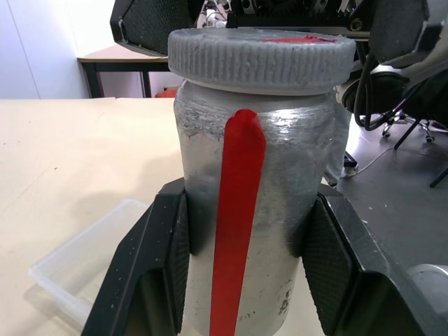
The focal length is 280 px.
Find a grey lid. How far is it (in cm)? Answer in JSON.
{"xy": [249, 61], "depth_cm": 5.9}
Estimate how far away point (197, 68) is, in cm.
6.3
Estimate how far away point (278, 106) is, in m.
0.06
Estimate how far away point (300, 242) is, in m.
0.08
